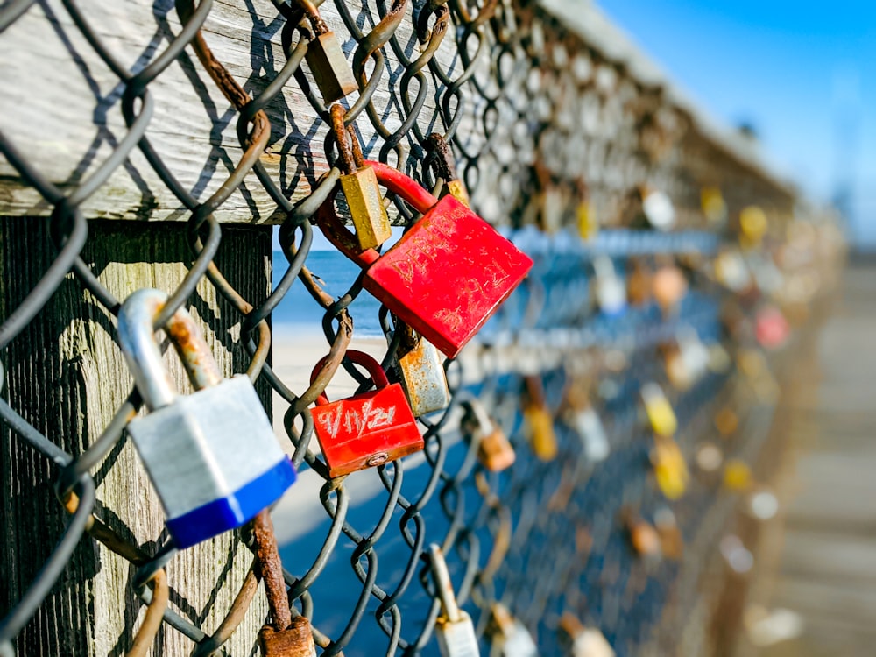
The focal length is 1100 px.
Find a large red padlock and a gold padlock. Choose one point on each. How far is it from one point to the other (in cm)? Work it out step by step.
Large red padlock: at (435, 264), depth ≈ 36.5 cm
Gold padlock: at (359, 187), depth ≈ 35.6 cm
Difference in the image plane ≈ 3.5 cm
Depth difference = 36.5 − 35.6 = 0.9 cm
Total distance = √(difference in the image plane² + depth difference²) = √(3.5² + 0.9²) = 3.6 cm
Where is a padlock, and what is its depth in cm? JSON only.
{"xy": [199, 429], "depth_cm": 29.0}
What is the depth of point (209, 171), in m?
0.349
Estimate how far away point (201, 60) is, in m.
0.325
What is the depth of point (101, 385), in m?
0.353
